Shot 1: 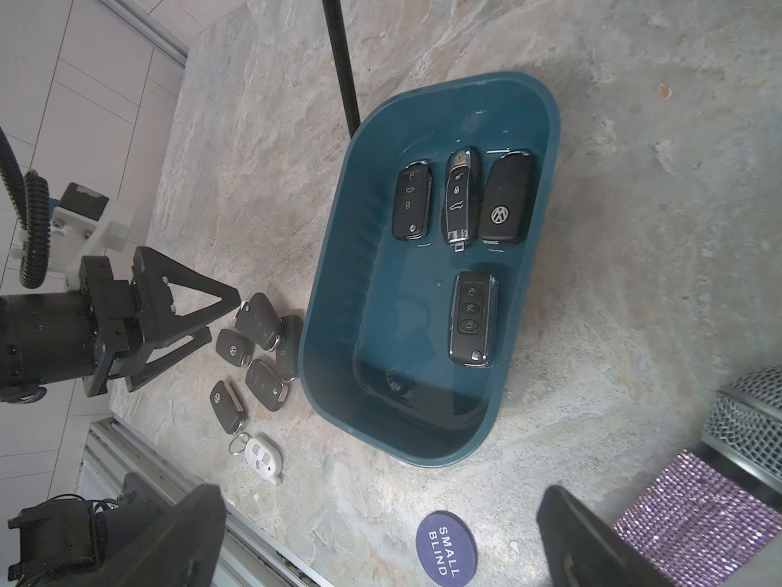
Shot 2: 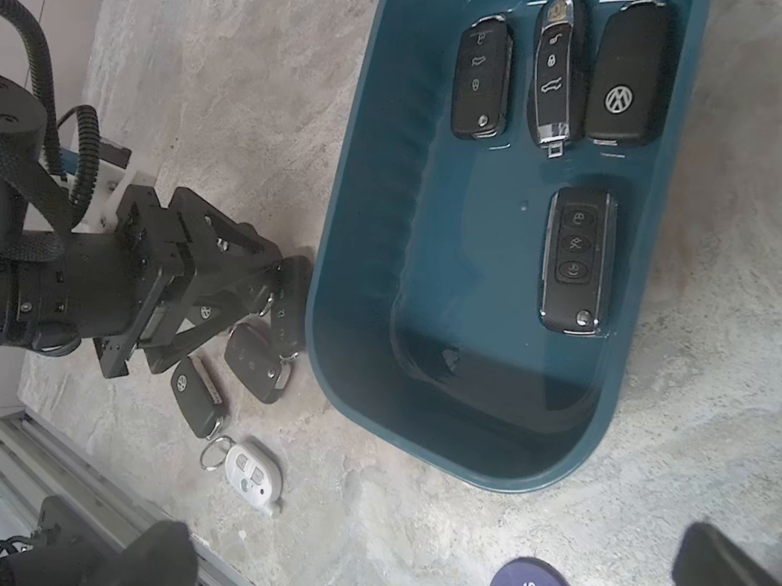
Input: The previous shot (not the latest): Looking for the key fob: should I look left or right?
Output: Right
